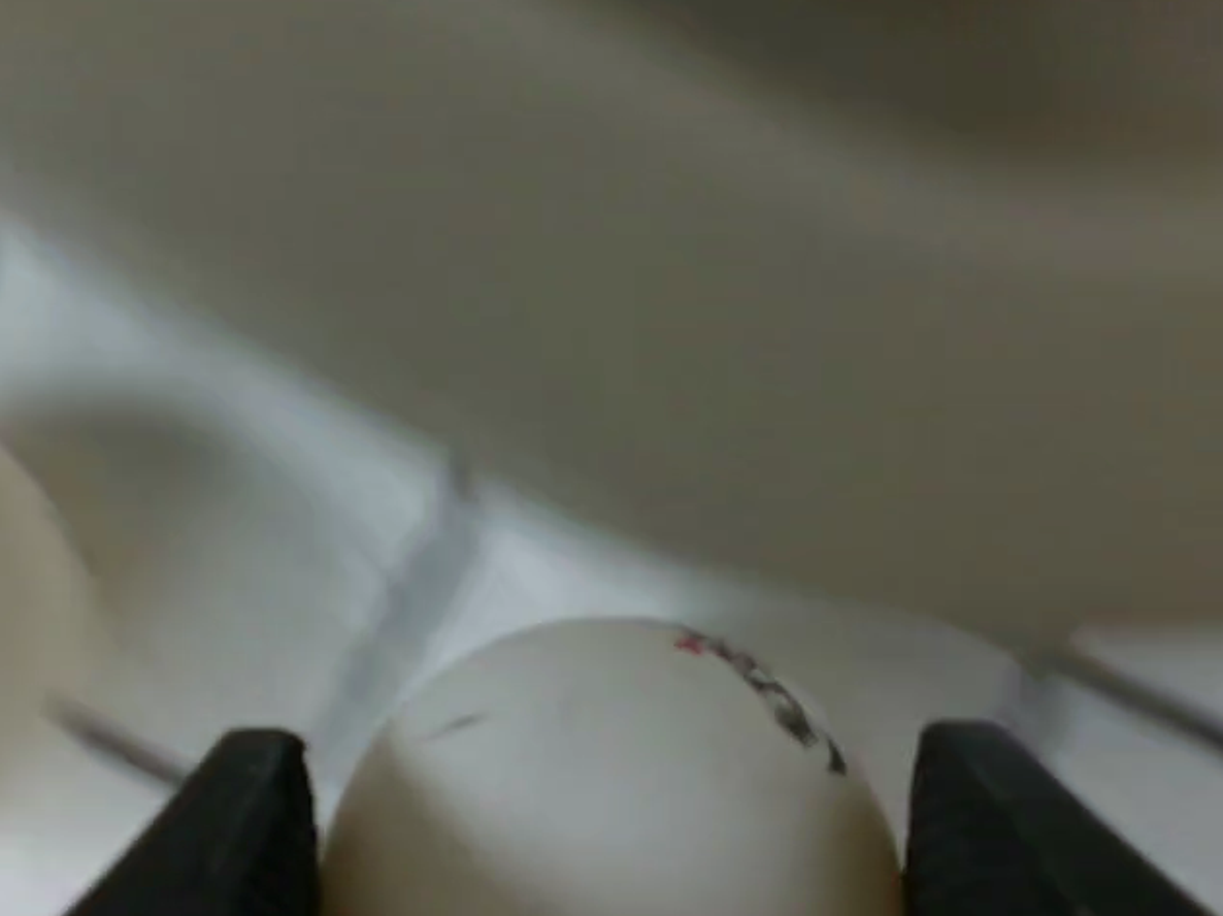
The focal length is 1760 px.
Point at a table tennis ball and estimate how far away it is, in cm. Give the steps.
Pixel: (610, 866)
Endpoints: (327, 847), (893, 847)
Apparent span = 893 - 327 = 566 px
Physical span ~ 3.6 cm
Distance from the camera = focal length * physical span / apparent span = 1760 * 3.6 / 566 = 11.2 cm
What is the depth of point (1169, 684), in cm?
13.6
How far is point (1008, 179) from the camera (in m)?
0.14
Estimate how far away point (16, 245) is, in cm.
14.6
